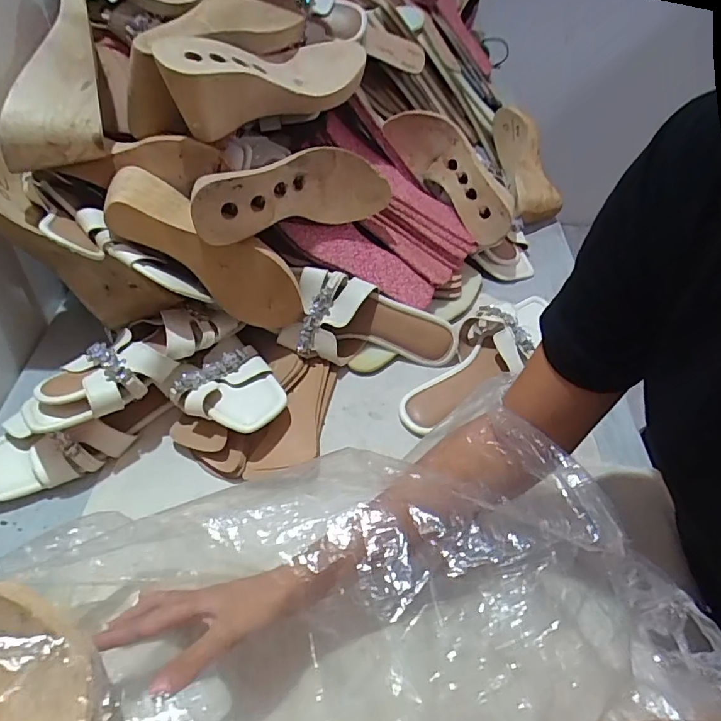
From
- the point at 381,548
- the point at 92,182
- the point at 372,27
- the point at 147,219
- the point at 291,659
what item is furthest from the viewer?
the point at 372,27

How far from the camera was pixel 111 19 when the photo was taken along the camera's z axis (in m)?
0.512

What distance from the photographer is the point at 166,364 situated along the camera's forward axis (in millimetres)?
481

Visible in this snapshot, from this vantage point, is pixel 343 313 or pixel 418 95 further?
pixel 418 95

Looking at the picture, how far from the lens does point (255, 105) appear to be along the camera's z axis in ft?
1.621

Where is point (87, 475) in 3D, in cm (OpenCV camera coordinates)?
(-26.6, 11.2, 48.1)

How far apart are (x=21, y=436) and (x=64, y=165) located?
26.3 centimetres

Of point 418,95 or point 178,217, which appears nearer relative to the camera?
point 178,217

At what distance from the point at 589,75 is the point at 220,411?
4.409 feet

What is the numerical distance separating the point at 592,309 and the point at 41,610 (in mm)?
373

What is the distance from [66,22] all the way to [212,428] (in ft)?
1.299

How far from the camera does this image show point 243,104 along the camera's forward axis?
47.9 cm

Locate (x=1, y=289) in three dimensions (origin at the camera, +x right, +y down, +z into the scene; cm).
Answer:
(-38.6, -7.7, 53.3)

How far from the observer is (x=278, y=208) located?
49.4 centimetres

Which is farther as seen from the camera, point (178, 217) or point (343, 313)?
point (343, 313)

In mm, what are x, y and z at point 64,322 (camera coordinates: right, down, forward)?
(-371, -48, 620)

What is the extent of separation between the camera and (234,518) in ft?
0.969

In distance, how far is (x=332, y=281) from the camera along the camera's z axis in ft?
1.795

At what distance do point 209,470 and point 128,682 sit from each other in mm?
177

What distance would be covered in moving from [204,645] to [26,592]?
0.111 metres

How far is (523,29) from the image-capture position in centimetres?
109.4

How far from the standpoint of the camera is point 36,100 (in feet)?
1.411

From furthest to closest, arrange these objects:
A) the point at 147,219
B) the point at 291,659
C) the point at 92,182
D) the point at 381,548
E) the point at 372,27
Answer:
the point at 372,27
the point at 92,182
the point at 147,219
the point at 291,659
the point at 381,548
